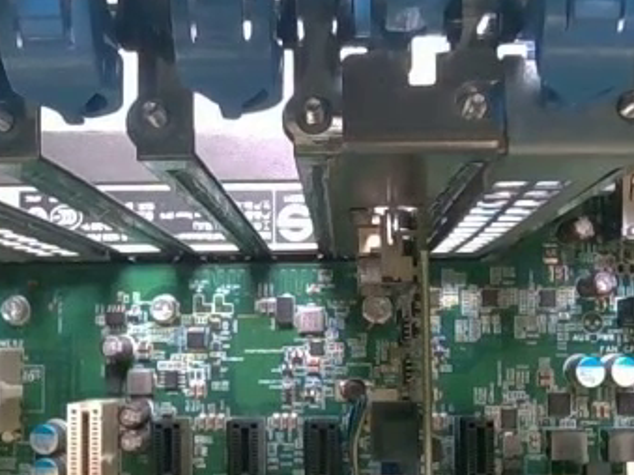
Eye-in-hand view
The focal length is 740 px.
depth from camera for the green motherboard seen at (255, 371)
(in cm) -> about 20.1 centimeters
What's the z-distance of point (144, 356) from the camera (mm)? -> about 202 millimeters
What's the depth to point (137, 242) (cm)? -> about 18.1 centimeters
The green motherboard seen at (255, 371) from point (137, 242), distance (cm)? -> about 4.9 centimeters
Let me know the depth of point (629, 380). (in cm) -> about 18.8 centimeters
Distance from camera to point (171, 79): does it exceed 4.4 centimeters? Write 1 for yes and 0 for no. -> 1
